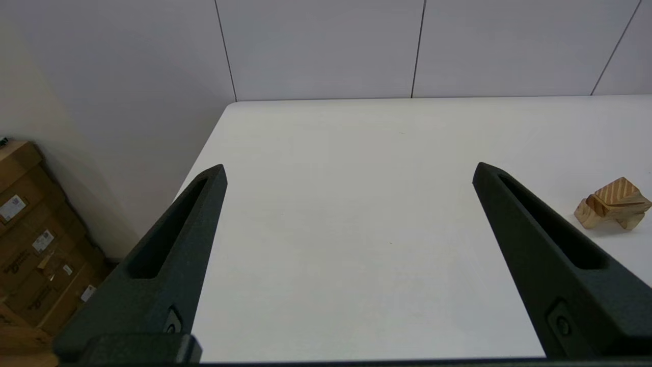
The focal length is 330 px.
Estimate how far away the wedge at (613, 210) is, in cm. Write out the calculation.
Actual size ≈ 6.9 cm
Edges: (594, 192), (633, 229)
Size in pixels = √((633 - 594)² + (229 - 192)²) = 54 px
Distance from the camera = focal length × actual size / size in pixels = 330 × 6.9 / 54 = 42.2 cm
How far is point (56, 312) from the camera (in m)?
0.93
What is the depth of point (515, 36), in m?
0.65
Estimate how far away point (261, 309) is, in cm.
34.9
